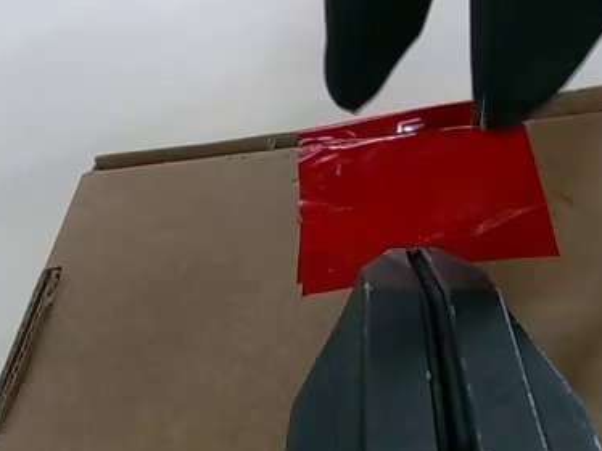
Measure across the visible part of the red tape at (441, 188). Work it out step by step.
Real span ~ 4.6 cm
Edges: (299, 212), (539, 173)
Span in pixels = sqrt((539 - 299)**2 + (212 - 173)**2) = 243 px
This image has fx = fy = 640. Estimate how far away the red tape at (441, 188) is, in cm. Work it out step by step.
Distance from the camera = focal length * real span / span in pixels = 640 * 4.6 / 243 = 12.1 cm
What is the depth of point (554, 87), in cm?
11.6
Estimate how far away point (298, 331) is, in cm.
10.5
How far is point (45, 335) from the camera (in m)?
0.116
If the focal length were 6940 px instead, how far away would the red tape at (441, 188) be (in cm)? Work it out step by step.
Distance from the camera = focal length * real span / span in pixels = 6940 * 4.6 / 243 = 131.4 cm
